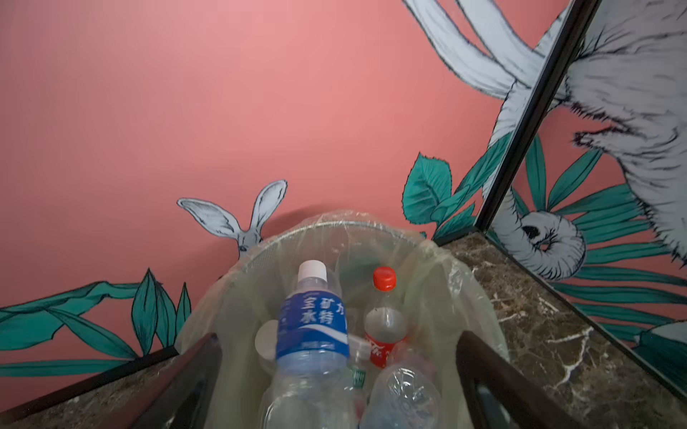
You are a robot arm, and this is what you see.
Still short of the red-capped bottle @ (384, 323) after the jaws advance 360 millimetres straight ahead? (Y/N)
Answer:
N
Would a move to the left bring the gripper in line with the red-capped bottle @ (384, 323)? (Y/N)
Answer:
N
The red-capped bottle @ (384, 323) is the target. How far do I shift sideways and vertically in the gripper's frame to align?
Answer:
68 millimetres to the right, 190 millimetres down
